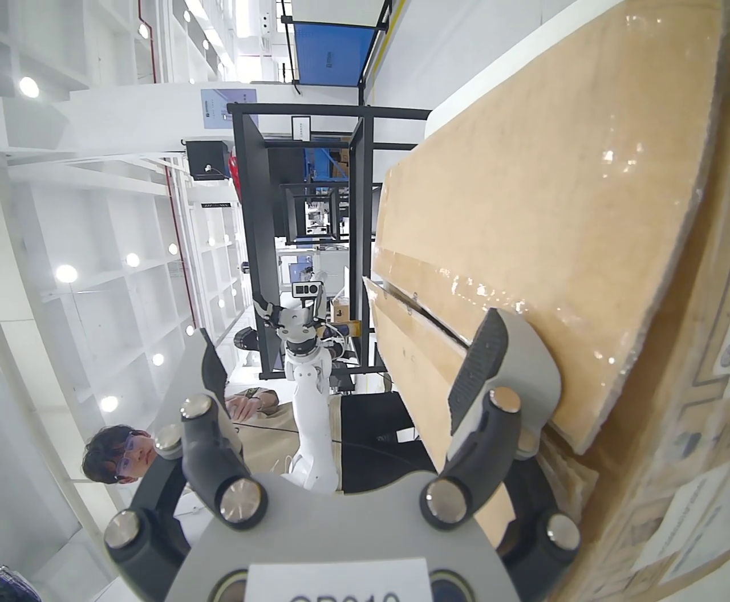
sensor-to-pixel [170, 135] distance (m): 2.6
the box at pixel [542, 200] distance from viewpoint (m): 0.1
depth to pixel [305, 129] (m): 2.5
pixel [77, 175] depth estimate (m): 2.8
